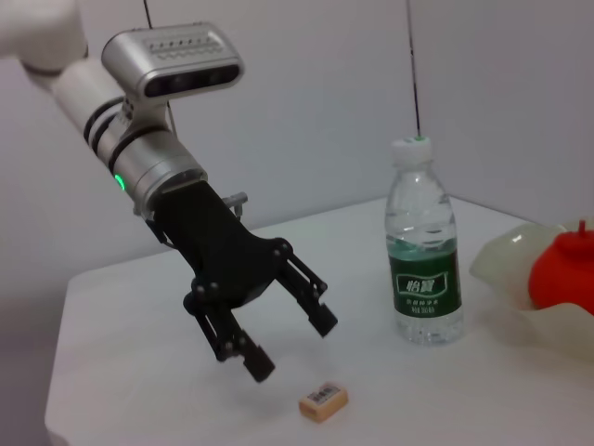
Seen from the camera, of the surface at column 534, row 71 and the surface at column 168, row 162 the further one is the surface at column 534, row 71.
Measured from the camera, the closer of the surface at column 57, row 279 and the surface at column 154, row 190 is the surface at column 154, row 190.
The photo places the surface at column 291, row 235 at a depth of 0.858 m.
